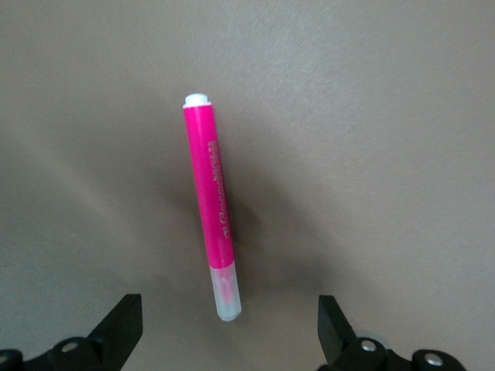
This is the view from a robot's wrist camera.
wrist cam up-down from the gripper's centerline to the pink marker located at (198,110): 0.10 m up
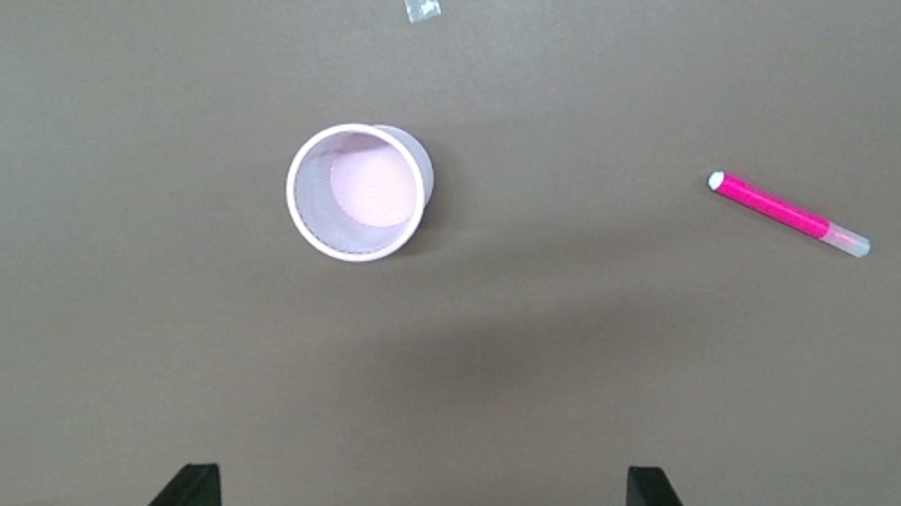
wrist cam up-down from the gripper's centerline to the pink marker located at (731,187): 0.06 m up
